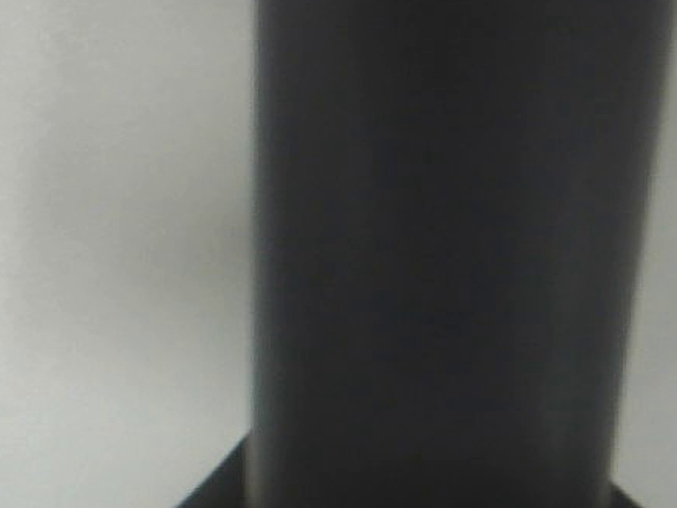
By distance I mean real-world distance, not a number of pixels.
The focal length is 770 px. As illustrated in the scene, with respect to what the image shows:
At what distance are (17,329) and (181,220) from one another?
1.45 inches

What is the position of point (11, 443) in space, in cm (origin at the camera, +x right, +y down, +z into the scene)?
(-6.4, 3.7, 15.9)

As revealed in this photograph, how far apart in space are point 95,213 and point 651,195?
0.353 feet

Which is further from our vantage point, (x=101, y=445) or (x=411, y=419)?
(x=101, y=445)

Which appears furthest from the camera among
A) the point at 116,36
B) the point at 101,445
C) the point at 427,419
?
the point at 101,445

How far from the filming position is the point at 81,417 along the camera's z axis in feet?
0.519

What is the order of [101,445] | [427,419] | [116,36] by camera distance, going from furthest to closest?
[101,445]
[116,36]
[427,419]

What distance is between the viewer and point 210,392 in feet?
0.523

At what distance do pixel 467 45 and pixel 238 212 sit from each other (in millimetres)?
88

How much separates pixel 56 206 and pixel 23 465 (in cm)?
5.6

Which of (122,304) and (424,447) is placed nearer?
(424,447)

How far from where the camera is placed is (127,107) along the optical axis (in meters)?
0.137

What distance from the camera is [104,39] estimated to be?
0.132 metres

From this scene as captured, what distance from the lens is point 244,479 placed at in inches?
3.56

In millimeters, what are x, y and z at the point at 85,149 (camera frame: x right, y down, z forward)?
(-44, -18, 138)

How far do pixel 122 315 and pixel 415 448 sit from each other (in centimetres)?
9.5

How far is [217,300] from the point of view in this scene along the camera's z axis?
152 mm

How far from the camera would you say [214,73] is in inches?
5.36

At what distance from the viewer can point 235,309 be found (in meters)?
0.153

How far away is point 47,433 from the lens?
159mm

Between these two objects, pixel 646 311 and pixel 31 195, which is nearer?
pixel 31 195

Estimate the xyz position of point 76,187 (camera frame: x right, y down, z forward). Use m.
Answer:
(-0.046, -0.012, 0.141)
